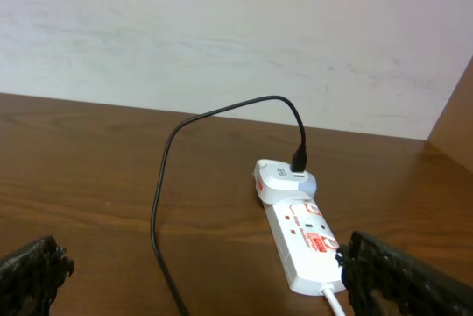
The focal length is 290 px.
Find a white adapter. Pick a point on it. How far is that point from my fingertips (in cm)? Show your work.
Where the fingertips would meet: pixel (196, 261), depth ≈ 9.5 cm
White adapter: pixel (285, 189), depth ≈ 33.9 cm
Ahead = object depth − fingertip depth = 33.9 − 9.5 = 24.4 cm
Right of the fingertips ≈ 10.6 cm
Down from the fingertips ≈ 0.4 cm
Total distance = √(ahead² + right² + down²) = √(24.4² + 10.6² + 0.4²) = 26.6 cm
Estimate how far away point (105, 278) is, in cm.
25.9
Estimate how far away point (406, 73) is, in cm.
57.4
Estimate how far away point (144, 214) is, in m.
0.333
